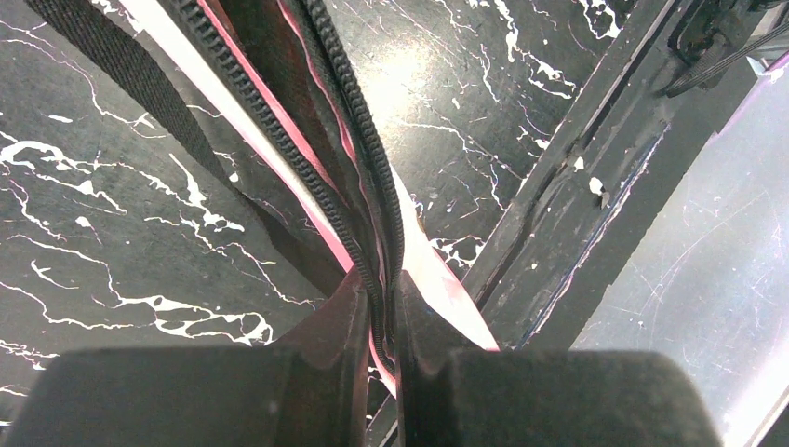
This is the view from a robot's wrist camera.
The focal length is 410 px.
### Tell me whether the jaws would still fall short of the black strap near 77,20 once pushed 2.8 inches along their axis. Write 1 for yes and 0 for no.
1

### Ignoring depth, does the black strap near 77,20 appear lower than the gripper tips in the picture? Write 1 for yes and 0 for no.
0

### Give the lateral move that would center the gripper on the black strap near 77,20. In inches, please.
6.5 inches to the left

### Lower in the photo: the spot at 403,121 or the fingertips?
the fingertips

